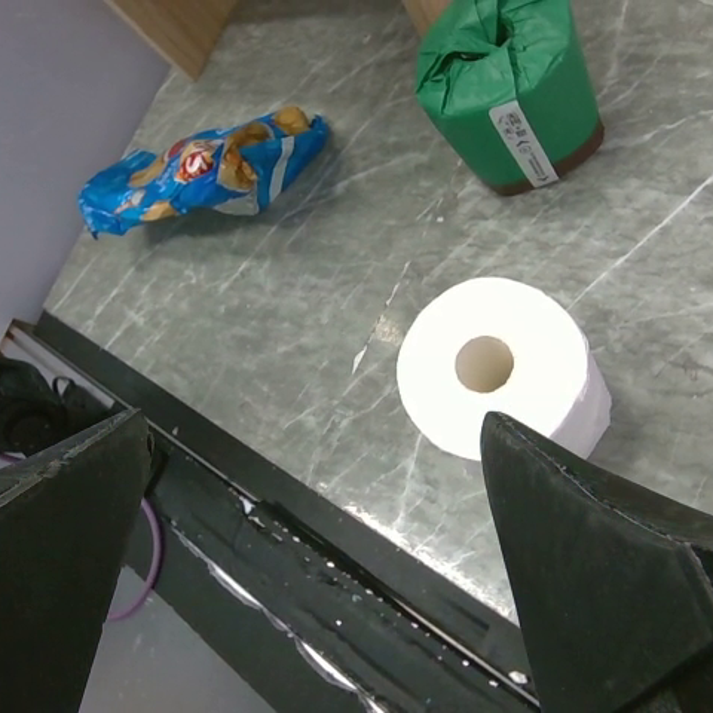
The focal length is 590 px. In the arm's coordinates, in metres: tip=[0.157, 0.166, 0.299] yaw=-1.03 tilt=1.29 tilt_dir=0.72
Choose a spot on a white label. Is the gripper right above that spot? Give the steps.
White label: at (516, 141)
Going straight down, the gripper lands at: (563, 516)
Gap right in the picture ~ 0.015 m (measured in the arm's xy plane; from this camera angle, the point appears left of the landing spot)
Gap up in the picture ~ 0.248 m
Picture right, in the arm's axes = (cos(yaw), sin(yaw)) = (cos(-1.03), sin(-1.03)) = (0.515, -0.857)
Picture up, in the arm's axes = (-sin(yaw), cos(yaw)) = (0.857, 0.515)
Move = gap right * picture right + gap up * picture up = 0.015 * (0.515, -0.857) + 0.248 * (0.857, 0.515) = (0.220, 0.115) m
Target = tip + move = (0.157, 0.166) + (0.220, 0.115) = (0.377, 0.281) m
Length of the move = sqrt(0.220**2 + 0.115**2) = 0.248 m
Lined up (within 0.02 m)? 0.248 >= 0.02, so no
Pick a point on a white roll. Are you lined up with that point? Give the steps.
White roll: at (493, 364)
Going straight down, the gripper lands at: (563, 516)
Gap right in the picture ~ -0.010 m
Gap up in the picture ~ 0.079 m
Picture right, in the arm's axes = (cos(yaw), sin(yaw)) = (cos(-1.03), sin(-1.03)) = (0.515, -0.857)
Picture up, in the arm's axes = (-sin(yaw), cos(yaw)) = (0.857, 0.515)
Move = gap right * picture right + gap up * picture up = -0.010 * (0.515, -0.857) + 0.079 * (0.857, 0.515) = (0.063, 0.049) m
Target = tip + move = (0.157, 0.166) + (0.063, 0.049) = (0.220, 0.215) m
Length of the move = sqrt(0.063**2 + 0.049**2) = 0.080 m
Lined up (within 0.02 m)? 0.080 >= 0.02, so no
